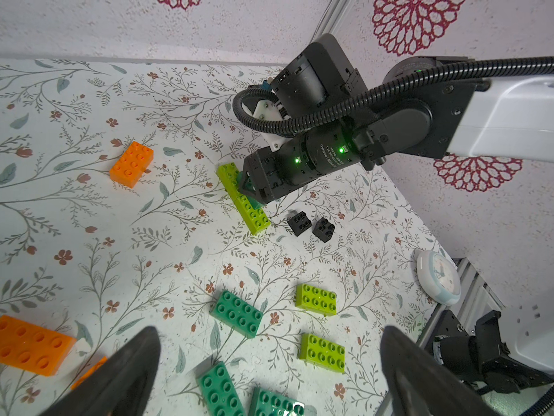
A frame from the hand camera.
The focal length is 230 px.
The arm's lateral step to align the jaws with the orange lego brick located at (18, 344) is 23.6 centimetres to the left.
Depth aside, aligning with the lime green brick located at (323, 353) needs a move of 7.0 centimetres to the right and 23.6 centimetres down.
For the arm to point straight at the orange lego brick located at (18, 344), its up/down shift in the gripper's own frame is 11.6 centimetres down.
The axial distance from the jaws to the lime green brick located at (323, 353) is 14.4 centimetres.
